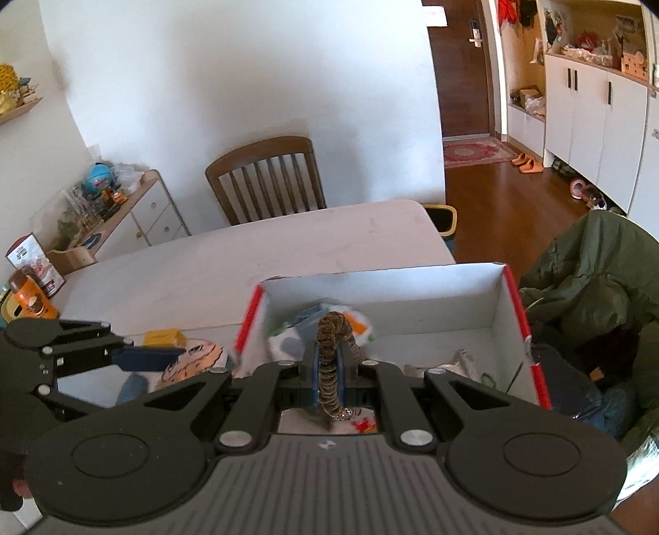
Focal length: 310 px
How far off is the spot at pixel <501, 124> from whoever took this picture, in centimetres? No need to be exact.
about 233 centimetres

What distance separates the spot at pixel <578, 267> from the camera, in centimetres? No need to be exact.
about 47 centimetres

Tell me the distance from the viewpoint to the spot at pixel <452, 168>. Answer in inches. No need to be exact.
about 87 inches

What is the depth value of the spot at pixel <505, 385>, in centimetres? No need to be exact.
about 27 centimetres

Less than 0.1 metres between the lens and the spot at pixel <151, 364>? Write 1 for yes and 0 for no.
0

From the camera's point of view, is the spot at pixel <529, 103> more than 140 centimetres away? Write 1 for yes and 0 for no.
1

